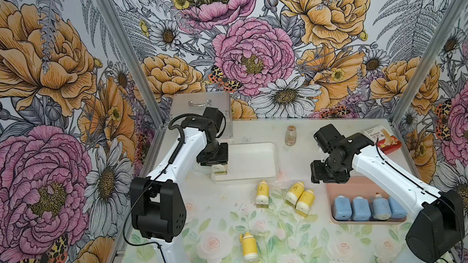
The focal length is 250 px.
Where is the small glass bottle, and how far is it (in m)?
(290, 137), 1.127 m
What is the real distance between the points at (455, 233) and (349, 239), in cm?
43.6
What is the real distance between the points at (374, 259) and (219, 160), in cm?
61.6
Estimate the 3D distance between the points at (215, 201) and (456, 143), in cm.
91.7
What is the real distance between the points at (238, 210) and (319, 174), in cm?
36.4
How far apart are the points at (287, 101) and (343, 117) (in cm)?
31.5
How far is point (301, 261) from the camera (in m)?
0.821
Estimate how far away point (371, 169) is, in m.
0.554
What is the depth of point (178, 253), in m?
0.571
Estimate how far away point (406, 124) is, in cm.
119.3
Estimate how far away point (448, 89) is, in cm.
91.8
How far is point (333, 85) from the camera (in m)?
1.114
